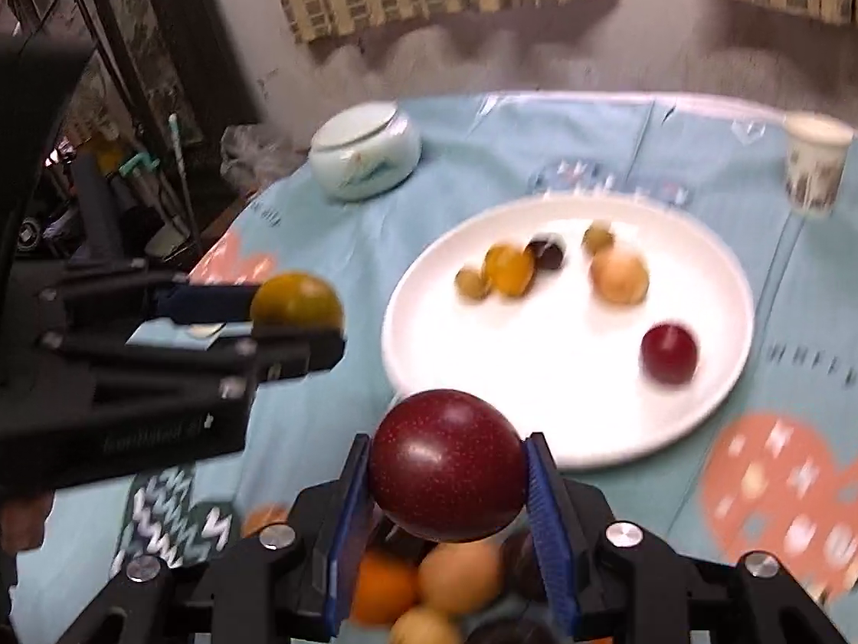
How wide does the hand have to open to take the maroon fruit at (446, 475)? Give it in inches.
1.5 inches
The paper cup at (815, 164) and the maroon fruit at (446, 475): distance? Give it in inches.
16.4 inches
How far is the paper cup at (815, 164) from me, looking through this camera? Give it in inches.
11.9 inches
